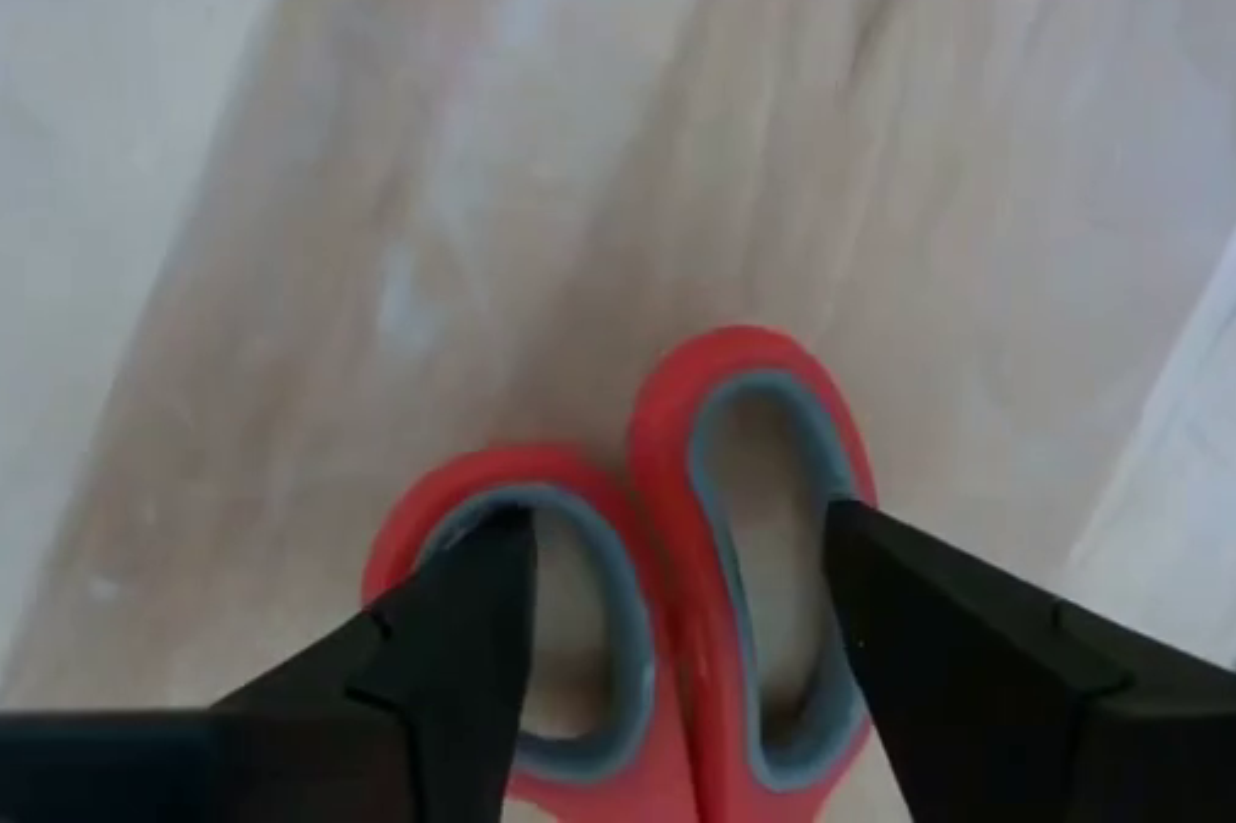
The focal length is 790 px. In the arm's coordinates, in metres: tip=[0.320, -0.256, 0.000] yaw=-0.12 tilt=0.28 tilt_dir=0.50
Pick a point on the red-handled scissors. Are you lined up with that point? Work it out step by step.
Red-handled scissors: pixel (694, 558)
Spot straight below the gripper: (675, 529)
Offset right in the image ≈ 0.002 m
Offset up in the image ≈ -0.003 m
Image right, in the arm's axes = (cos(yaw), sin(yaw)) = (cos(-0.12), sin(-0.12)) = (0.993, -0.120)
Image up, in the arm's axes = (-sin(yaw), cos(yaw)) = (0.120, 0.993)
Move = offset right · image right + offset up · image up = 0.002 · (0.993, -0.120) + (-0.003) · (0.120, 0.993) = (0.002, -0.003) m
New position = tip + move = (0.320, -0.256) + (0.002, -0.003) = (0.322, -0.259) m
Length of the move = √(0.002² + (-0.003)²) = 0.004 m
Lined up (within 0.02 m)? 0.004 < 0.02, so yes
